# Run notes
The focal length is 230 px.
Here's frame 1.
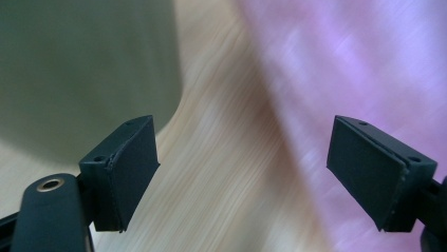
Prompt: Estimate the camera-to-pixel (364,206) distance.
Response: 8.1 cm

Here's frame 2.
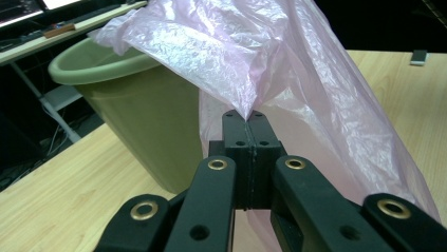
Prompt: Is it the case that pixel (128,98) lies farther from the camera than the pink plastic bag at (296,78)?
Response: yes

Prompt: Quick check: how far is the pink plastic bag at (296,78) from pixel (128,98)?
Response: 14.5 cm

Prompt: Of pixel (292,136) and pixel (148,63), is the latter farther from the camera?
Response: yes

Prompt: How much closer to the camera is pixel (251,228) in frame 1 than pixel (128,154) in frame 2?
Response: 24.6 cm

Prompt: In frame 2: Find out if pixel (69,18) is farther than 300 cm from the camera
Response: no

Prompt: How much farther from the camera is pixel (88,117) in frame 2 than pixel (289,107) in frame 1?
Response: 180.4 cm

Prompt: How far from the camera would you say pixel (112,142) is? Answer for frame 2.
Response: 45.9 cm

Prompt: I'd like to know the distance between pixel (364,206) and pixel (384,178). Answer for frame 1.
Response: 1.5 cm

